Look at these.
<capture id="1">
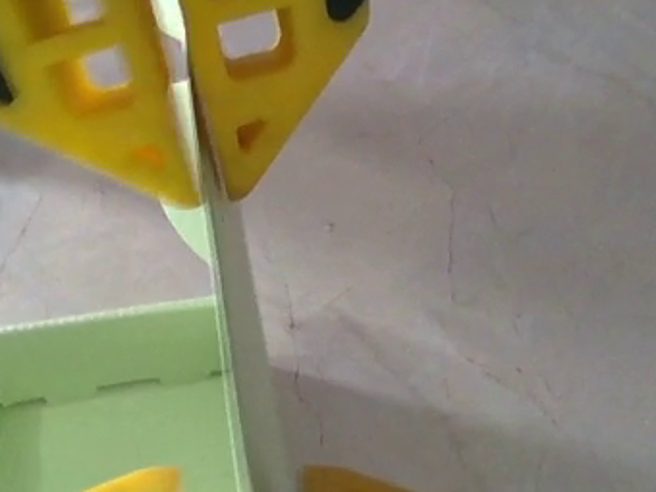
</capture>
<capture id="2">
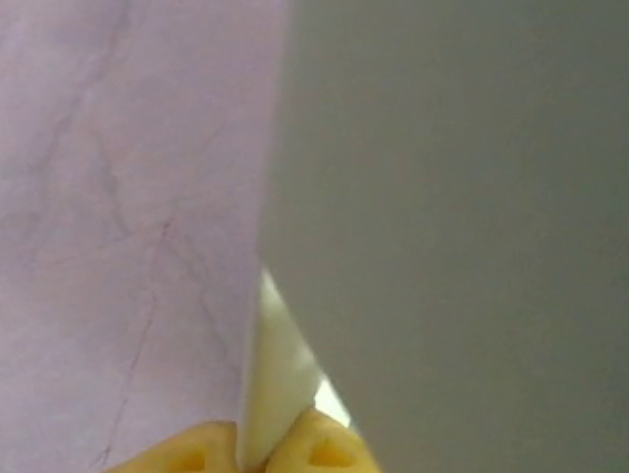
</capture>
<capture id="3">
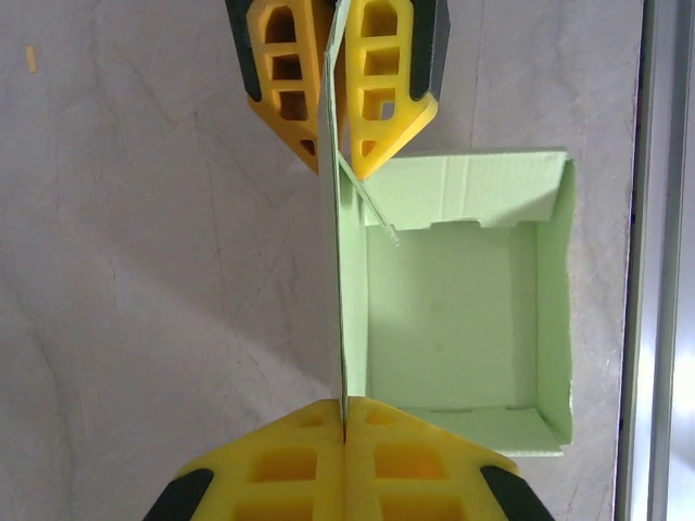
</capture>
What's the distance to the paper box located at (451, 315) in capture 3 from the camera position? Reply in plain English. From where the picture was taken, the paper box located at (451, 315) in capture 3 is about 26 centimetres away.
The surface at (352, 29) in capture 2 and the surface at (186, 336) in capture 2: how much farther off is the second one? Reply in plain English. Subtracting the depth of the surface at (352, 29) in capture 2 from that of the surface at (186, 336) in capture 2 gives 21 centimetres.
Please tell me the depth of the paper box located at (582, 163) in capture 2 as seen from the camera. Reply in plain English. Relative to the camera, the paper box located at (582, 163) in capture 2 sits at a depth of 5 centimetres.
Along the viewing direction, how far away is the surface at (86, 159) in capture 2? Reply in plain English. The scene depth at the surface at (86, 159) in capture 2 is 34 centimetres.
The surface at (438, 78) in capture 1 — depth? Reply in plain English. The surface at (438, 78) in capture 1 has a depth from the camera of 41 centimetres.
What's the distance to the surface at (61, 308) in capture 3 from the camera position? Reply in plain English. From where the picture was taken, the surface at (61, 308) in capture 3 is about 30 centimetres away.
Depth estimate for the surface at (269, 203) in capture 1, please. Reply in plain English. Relative to the camera, the surface at (269, 203) in capture 1 sits at a depth of 35 centimetres.
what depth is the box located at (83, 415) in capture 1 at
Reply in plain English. The camera's distance to the box located at (83, 415) in capture 1 comes out to 28 centimetres.
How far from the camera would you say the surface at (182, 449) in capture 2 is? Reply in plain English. The camera is separated from the surface at (182, 449) in capture 2 by 8 centimetres.
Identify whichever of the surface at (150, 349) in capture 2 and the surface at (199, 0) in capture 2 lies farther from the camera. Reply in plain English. Checking the surface at (150, 349) in capture 2 against the surface at (199, 0) in capture 2, the farther from the camera turns out to be the surface at (199, 0) in capture 2.
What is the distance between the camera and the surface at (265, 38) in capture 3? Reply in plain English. Along the camera's viewing axis, the surface at (265, 38) in capture 3 is 13 centimetres out.
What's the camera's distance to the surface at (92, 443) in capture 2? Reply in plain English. The z-distance from the camera to the surface at (92, 443) in capture 2 is 25 centimetres.
